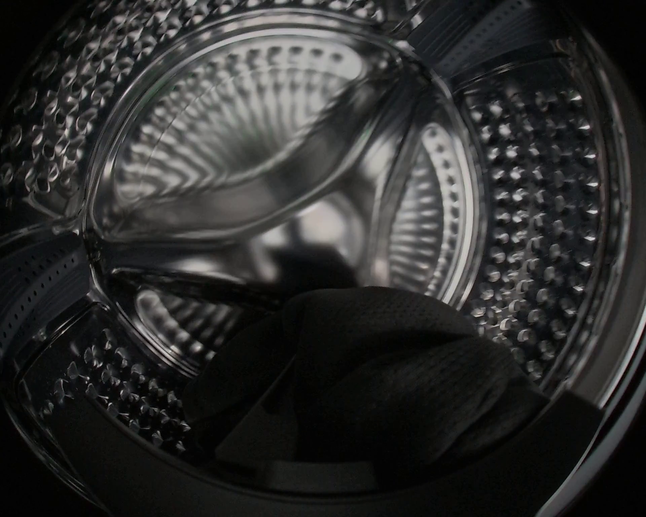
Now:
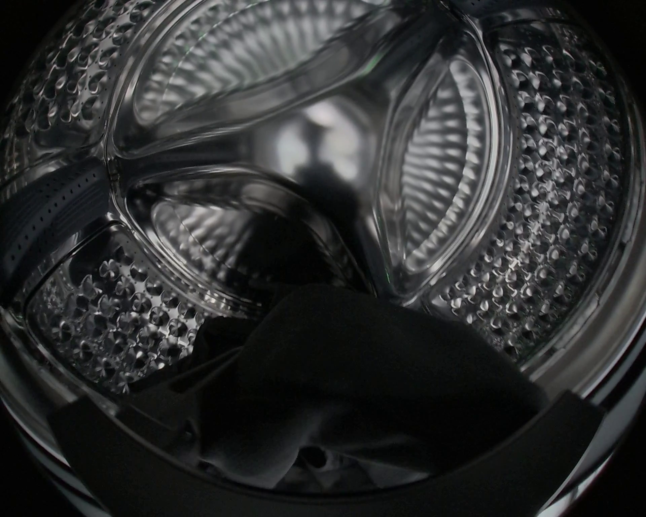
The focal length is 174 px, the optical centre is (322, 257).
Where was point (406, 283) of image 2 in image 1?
hidden
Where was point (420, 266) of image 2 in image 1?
hidden
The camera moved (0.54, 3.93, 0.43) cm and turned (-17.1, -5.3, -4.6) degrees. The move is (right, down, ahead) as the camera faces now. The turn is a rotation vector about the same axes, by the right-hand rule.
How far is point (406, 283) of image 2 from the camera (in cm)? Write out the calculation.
In image 1: hidden, so can't triangulate
Depth ≈ 25.1 cm
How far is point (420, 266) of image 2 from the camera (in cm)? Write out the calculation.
In image 1: hidden, so can't triangulate
Depth ≈ 23.9 cm
